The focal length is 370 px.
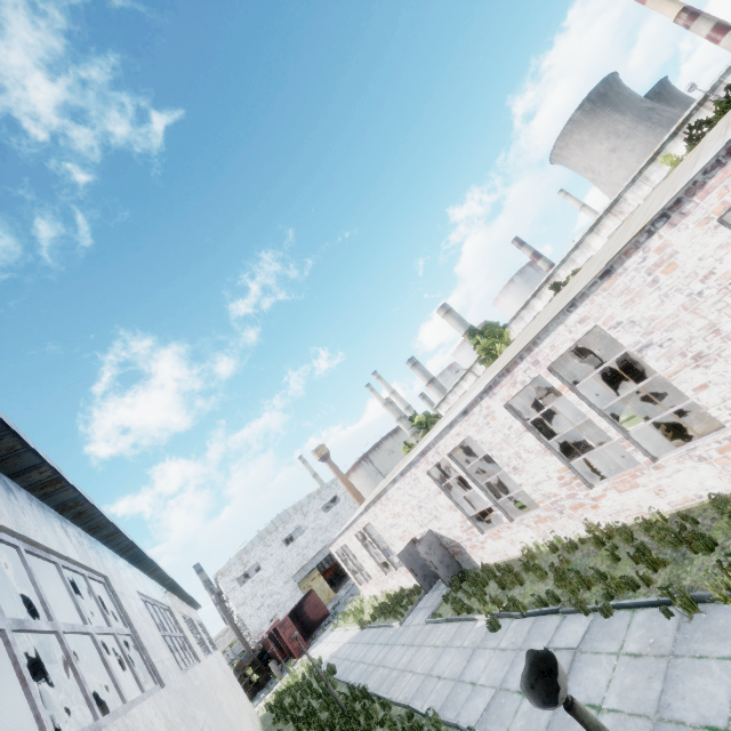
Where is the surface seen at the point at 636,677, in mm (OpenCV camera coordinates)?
(4369, 5031, 5887)

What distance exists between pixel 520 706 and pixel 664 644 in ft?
10.4

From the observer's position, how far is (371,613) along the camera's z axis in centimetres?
2148

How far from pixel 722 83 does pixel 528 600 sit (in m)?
38.4

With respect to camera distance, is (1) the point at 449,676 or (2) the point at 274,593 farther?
(2) the point at 274,593

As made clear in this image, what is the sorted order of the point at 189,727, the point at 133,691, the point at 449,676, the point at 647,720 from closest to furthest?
the point at 647,720 → the point at 189,727 → the point at 449,676 → the point at 133,691

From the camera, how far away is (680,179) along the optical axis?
7.10 meters

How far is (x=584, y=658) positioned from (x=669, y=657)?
5.85ft

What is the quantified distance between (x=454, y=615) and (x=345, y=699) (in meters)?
5.86

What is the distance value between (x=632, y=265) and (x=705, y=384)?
8.95 feet

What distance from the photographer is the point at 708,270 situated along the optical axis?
6398 millimetres

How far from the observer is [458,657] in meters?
10.7

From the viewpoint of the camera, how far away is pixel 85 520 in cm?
660

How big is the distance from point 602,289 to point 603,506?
6083 millimetres

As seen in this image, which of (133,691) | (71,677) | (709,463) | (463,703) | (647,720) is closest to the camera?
(71,677)

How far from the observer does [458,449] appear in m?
17.7

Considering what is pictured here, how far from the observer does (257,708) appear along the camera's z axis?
2705cm

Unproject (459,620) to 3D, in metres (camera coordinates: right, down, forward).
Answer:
(3.24, 8.78, 12.57)

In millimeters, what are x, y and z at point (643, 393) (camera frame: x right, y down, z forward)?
(13019, 1310, 17109)

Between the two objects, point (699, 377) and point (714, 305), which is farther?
point (699, 377)

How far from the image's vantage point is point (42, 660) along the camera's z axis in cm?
1191

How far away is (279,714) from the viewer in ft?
65.3
